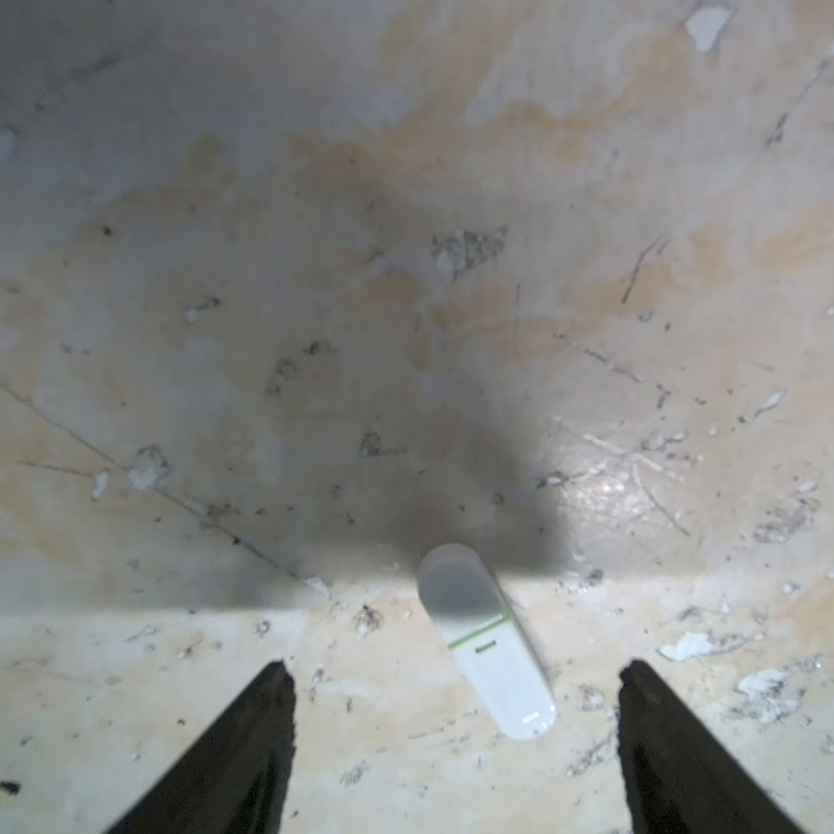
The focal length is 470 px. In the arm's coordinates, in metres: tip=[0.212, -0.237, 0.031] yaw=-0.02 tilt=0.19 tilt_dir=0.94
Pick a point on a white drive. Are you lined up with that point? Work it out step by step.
White drive: at (486, 644)
Where the gripper would land: (465, 631)
Offset right in the image ≈ 0.005 m
Offset up in the image ≈ -0.005 m
Image right, in the arm's axes = (cos(yaw), sin(yaw)) = (cos(-0.02), sin(-0.02)) = (1.000, -0.020)
Image up, in the arm's axes = (-sin(yaw), cos(yaw)) = (0.020, 1.000)
Move = offset right × image right + offset up × image up = 0.005 × (1.000, -0.020) + (-0.005) × (0.020, 1.000) = (0.005, -0.005) m
Target = tip + move = (0.212, -0.237) + (0.005, -0.005) = (0.217, -0.242) m
Length of the move = √(0.005² + (-0.005)²) = 0.007 m
Lined up (within 0.02 m)? 0.007 < 0.02, so yes
